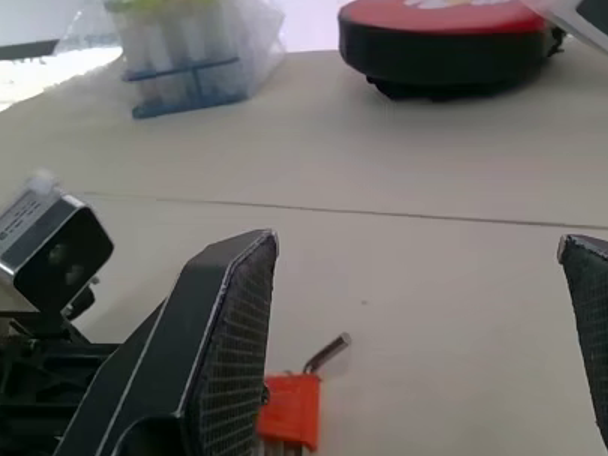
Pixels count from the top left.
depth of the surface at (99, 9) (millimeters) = 601
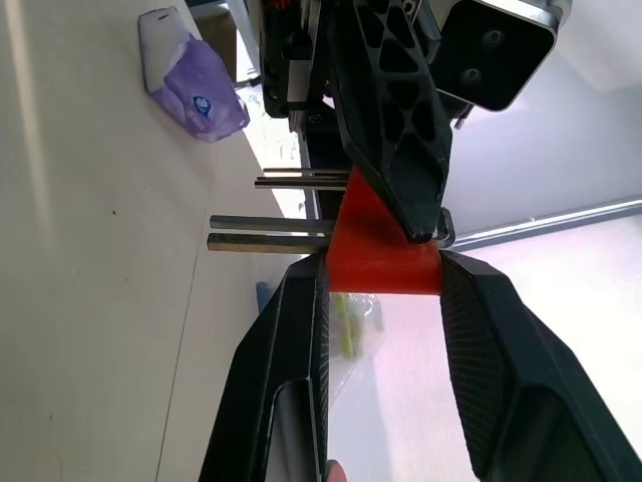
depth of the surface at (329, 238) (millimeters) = 102
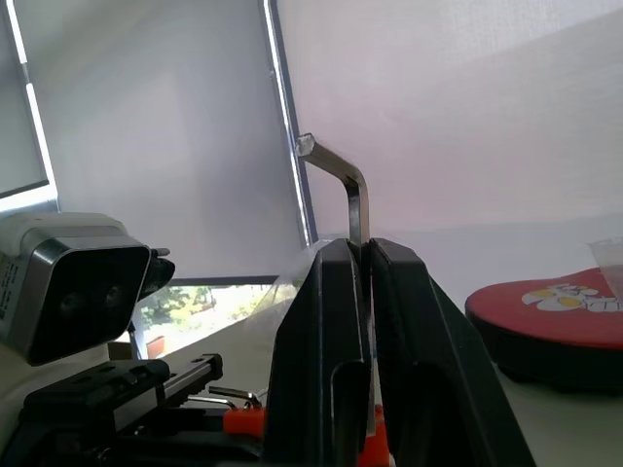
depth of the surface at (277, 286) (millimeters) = 610
